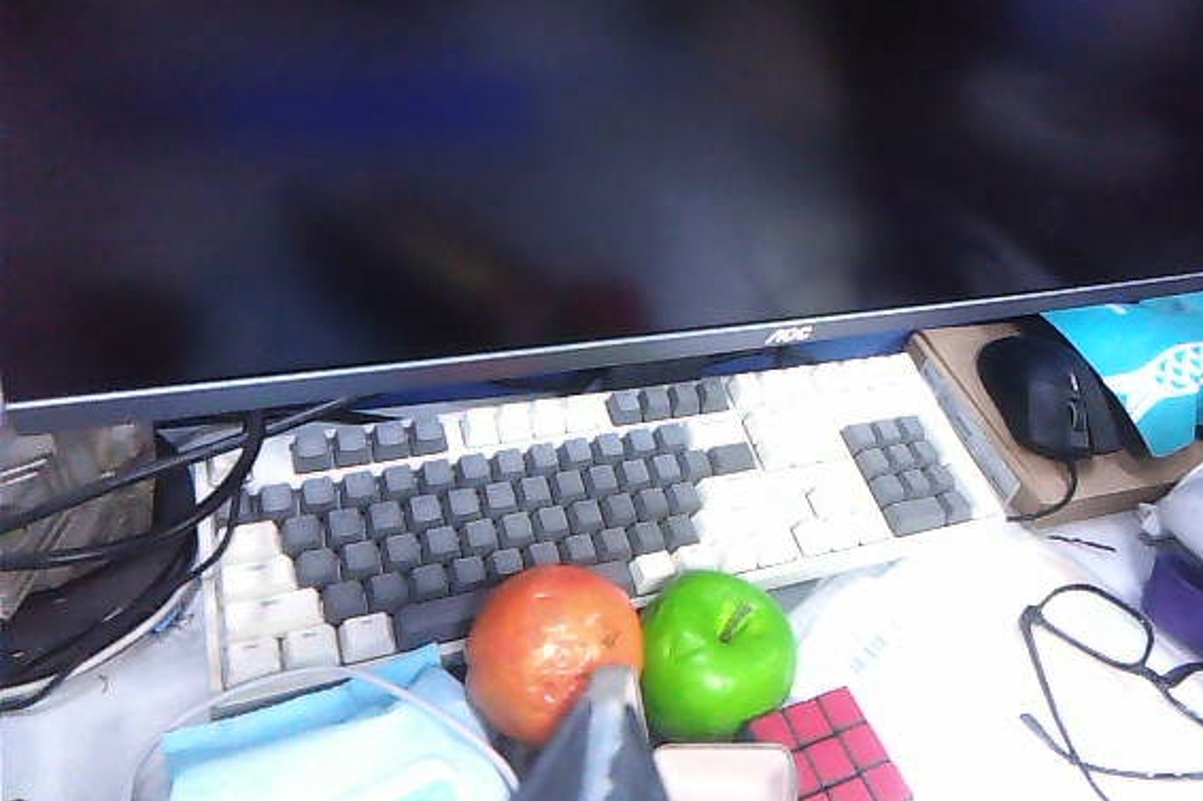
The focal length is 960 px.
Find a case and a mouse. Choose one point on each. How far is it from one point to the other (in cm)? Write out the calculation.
Case: pixel (734, 795), depth: about 38.2 cm
Mouse: pixel (1053, 396), depth: about 66.4 cm
Difference in the image plane: about 26.7 cm
Depth difference = 66.4 - 38.2 = 28.2 cm
Straight-line distance = sqrt(difference in the image plane^2 + depth difference^2) = sqrt(26.7^2 + 28.2^2) = 38.8 cm
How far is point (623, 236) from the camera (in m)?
0.377
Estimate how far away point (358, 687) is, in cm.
42.2
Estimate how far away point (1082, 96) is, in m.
0.423
